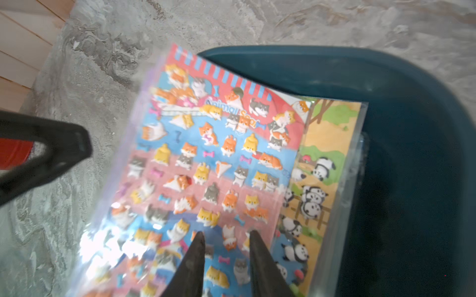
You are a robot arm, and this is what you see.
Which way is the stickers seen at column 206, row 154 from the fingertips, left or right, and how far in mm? 15 millimetres left
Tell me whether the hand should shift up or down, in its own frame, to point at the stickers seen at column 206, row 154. up
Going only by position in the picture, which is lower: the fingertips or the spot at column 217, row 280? the spot at column 217, row 280
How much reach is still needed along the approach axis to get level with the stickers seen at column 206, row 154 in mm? roughly 29 millimetres
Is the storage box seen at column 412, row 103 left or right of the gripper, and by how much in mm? 88 millimetres right
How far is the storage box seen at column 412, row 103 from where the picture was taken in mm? roughly 80 millimetres
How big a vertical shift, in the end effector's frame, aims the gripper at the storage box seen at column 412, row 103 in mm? 69 millimetres up
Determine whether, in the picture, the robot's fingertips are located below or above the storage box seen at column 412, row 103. below
